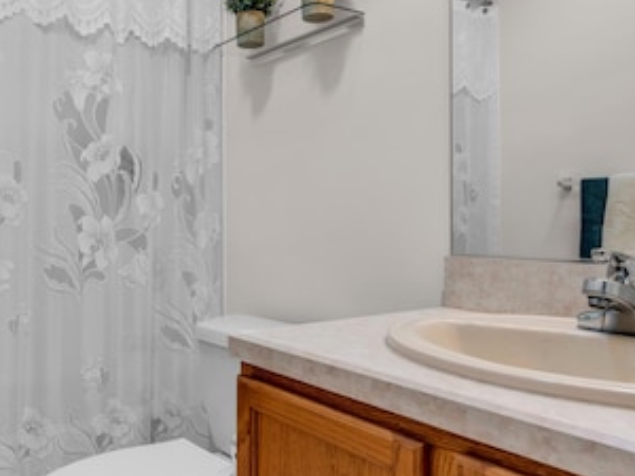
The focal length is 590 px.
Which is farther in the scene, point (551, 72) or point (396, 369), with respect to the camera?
point (551, 72)

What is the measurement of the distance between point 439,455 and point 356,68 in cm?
101

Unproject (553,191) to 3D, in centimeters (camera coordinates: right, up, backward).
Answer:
(43, 9, -120)

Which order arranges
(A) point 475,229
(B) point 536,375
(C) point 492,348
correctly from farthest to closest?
1. (A) point 475,229
2. (C) point 492,348
3. (B) point 536,375

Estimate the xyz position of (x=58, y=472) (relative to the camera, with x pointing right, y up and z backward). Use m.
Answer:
(-0.58, -0.52, -1.25)

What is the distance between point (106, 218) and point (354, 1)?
883 mm

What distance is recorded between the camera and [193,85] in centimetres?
183

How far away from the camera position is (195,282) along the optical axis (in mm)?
1840

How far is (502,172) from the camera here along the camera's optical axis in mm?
1278

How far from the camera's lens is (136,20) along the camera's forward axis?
5.56 feet

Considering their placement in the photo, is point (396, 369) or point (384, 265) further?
point (384, 265)

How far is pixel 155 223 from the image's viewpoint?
1748 millimetres

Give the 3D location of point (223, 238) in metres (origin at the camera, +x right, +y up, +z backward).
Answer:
(-0.32, 0.00, -1.91)

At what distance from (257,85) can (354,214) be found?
554 millimetres

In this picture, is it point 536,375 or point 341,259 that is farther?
point 341,259

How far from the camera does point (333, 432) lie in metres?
0.81

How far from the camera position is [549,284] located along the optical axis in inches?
46.1

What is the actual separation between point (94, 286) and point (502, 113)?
1.14 meters

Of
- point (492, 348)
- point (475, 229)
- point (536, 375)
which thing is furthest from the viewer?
point (475, 229)

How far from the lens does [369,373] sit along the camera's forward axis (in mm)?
774

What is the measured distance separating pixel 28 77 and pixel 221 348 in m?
0.90

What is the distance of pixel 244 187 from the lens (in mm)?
1826

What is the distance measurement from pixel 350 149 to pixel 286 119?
26cm
